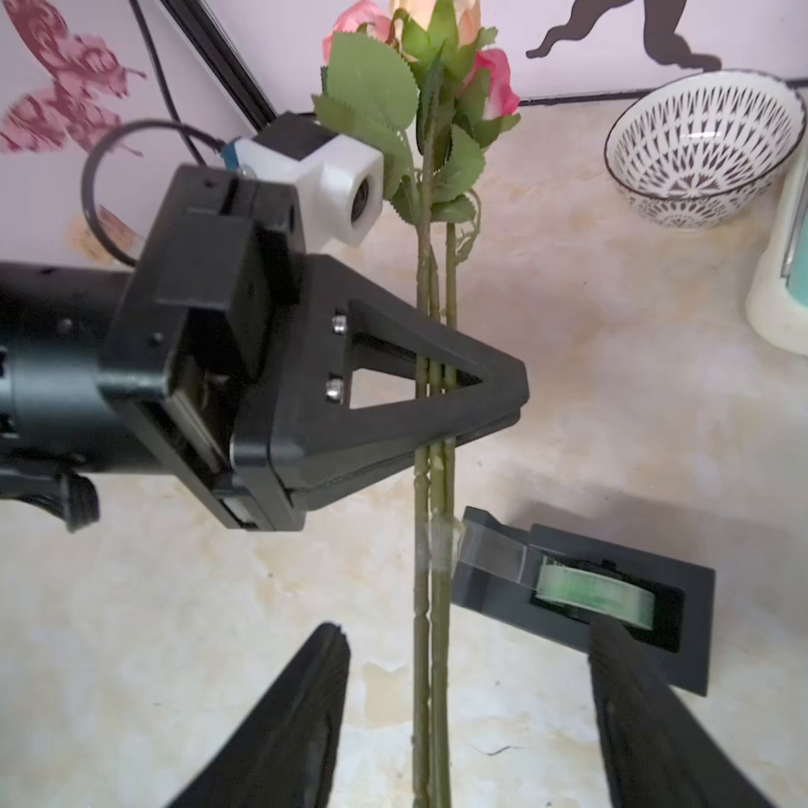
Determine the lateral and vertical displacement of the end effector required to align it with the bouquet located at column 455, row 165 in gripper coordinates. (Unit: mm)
Left: 7 mm, then up: 80 mm

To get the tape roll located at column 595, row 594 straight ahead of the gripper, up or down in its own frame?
Down

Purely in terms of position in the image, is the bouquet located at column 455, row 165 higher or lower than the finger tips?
Higher

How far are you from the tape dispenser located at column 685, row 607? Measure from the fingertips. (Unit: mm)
Approximately 123 mm

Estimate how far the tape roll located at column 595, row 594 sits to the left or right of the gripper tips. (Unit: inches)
Right: 2.0 in

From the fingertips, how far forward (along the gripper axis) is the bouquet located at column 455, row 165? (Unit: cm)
Approximately 16.6 cm

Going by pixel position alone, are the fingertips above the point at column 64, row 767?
Yes

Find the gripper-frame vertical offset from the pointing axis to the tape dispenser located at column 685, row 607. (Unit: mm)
Down: 63 mm

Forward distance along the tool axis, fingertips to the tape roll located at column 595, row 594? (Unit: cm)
Approximately 6.5 cm

